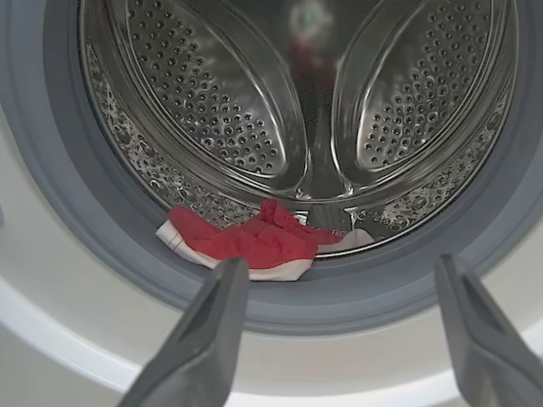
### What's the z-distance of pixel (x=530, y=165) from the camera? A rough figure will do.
around 28 cm

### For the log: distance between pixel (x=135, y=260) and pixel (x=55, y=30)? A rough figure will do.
around 15 cm

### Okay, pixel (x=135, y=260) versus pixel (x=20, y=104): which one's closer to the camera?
pixel (x=20, y=104)

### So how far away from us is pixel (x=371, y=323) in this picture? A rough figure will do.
around 36 cm

